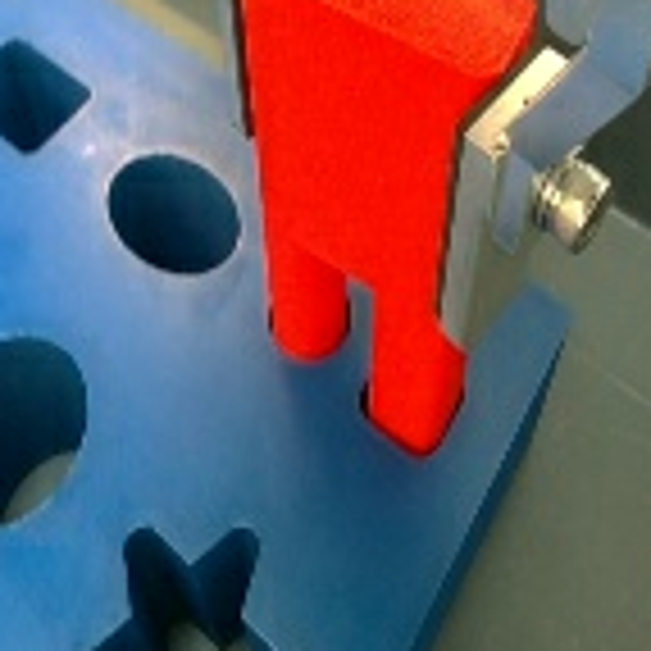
> Looking at this photo, what's the depth of the spot at (548, 639) (cm)?
Depth: 20.7 centimetres.
> Estimate the distance between the camera and the spot at (539, 457). (in cm)
The spot at (539, 457) sits about 23.2 centimetres away.
> how far is it the spot at (548, 639) to the spot at (539, 457)
(in cm)
Straight line: 4.5 centimetres.
> Which is the closer of the two, the spot at (389, 302) or the spot at (97, 6)?
The spot at (389, 302) sits closer.
> Camera distance of the spot at (557, 503) (cm)?
Roughly 22.5 centimetres.
